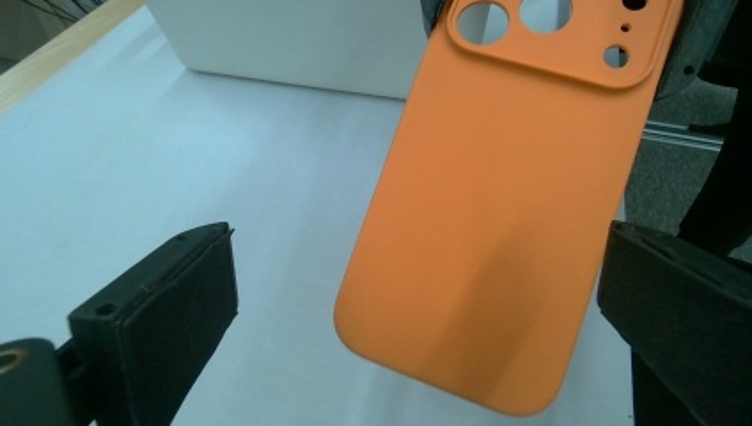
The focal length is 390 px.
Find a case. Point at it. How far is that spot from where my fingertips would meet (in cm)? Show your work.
Where the fingertips would meet: at (409, 238), depth ≈ 11.4 cm
Case: at (497, 222), depth ≈ 12.4 cm
Forward = object depth - fingertip depth = 12.4 - 11.4 = 1.0 cm
Right of the fingertips ≈ 2.9 cm
Down from the fingertips ≈ -0.4 cm
Straight-line distance = √(forward² + right² + down²) = √(1.0² + 2.9² + (-0.4)²) = 3.1 cm
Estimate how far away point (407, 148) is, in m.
0.130
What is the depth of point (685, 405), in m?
0.062
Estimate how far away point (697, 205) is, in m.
0.434
